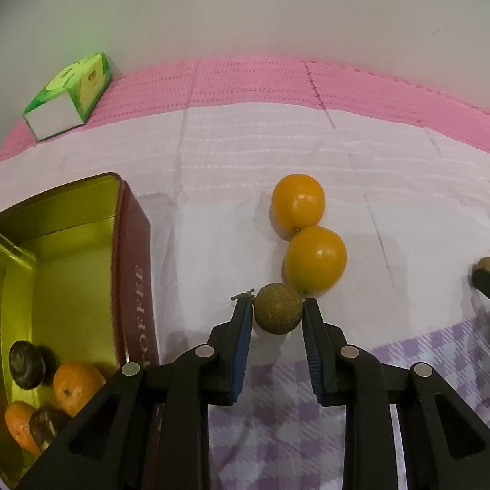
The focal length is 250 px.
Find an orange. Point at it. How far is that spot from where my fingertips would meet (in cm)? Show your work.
Where the fingertips would meet: at (274, 304), depth ≈ 13.1 cm
Orange: at (315, 256), depth ≈ 13.1 cm
Forward = object depth - fingertip depth = 13.1 - 13.1 = 0.0 cm
Right of the fingertips ≈ 2.2 cm
Down from the fingertips ≈ -2.6 cm
Straight-line distance = √(forward² + right² + down²) = √(0.0² + 2.2² + (-2.6)²) = 3.4 cm
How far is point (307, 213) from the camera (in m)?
0.149
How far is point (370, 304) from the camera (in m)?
0.152
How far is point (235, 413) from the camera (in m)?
0.114
